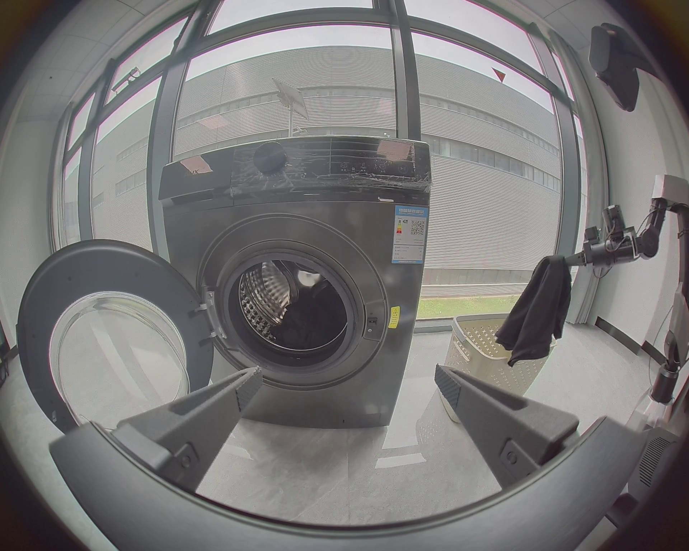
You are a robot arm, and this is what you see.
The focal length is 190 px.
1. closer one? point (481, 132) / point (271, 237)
point (271, 237)
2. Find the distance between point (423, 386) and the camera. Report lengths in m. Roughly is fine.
0.70
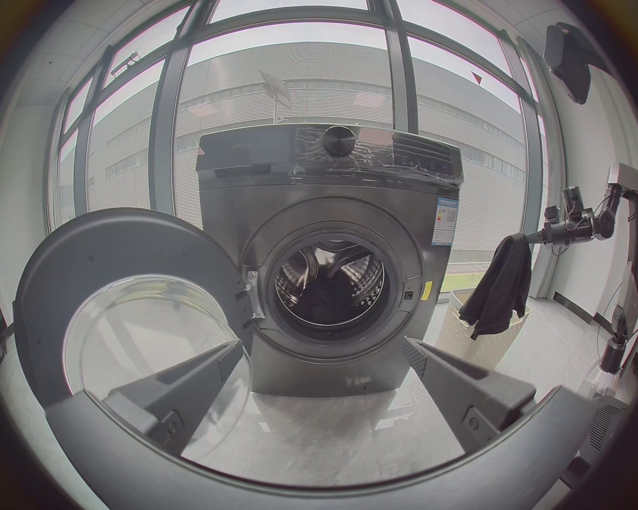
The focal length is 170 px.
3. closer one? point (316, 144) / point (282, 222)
point (316, 144)
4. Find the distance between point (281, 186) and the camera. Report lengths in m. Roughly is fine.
0.31
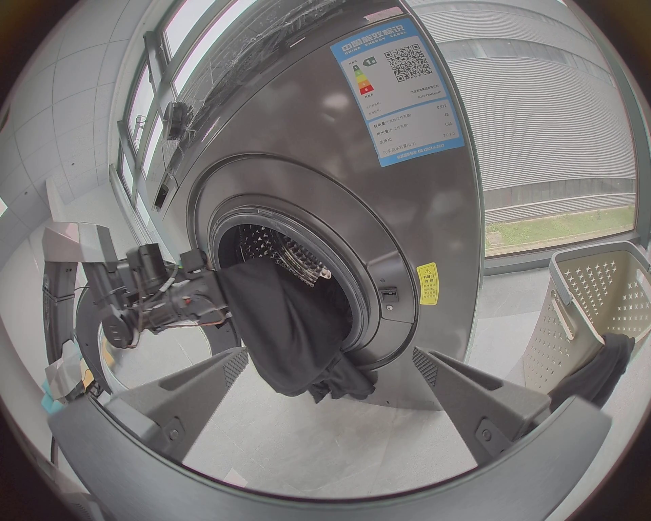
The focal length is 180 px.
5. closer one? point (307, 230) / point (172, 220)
point (307, 230)
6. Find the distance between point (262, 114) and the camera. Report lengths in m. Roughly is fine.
0.13
